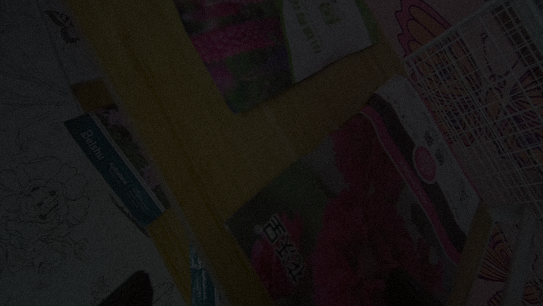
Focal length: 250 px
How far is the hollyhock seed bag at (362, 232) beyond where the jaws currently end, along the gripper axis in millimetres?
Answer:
Roughly 35 millimetres ahead of the tips.
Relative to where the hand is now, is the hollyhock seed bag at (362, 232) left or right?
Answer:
Looks like right.
